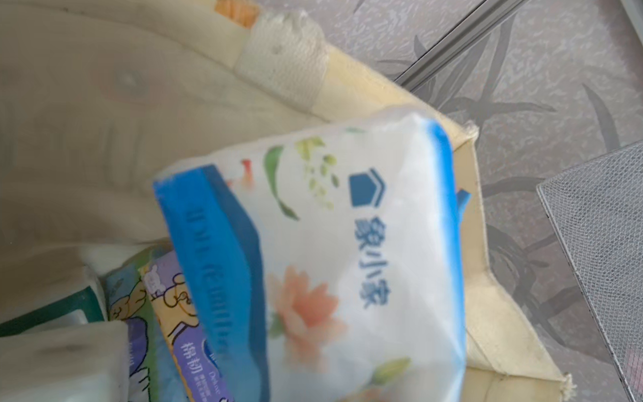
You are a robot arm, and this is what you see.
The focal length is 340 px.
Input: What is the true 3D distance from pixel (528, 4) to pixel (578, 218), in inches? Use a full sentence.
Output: Pixel (528, 4) and pixel (578, 218) are 12.7 in apart.
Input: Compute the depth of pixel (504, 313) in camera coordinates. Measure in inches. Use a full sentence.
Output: Along the camera's viewing axis, pixel (504, 313) is 5.7 in out.
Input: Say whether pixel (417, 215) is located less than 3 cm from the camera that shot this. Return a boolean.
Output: False
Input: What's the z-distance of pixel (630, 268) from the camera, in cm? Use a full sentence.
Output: The distance between the lens and pixel (630, 268) is 46.2 cm.
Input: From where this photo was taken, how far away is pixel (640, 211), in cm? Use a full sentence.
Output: In this image, the depth of pixel (640, 211) is roughly 43.9 cm.
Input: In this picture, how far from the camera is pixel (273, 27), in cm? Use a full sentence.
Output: The range from the camera to pixel (273, 27) is 15.4 cm.
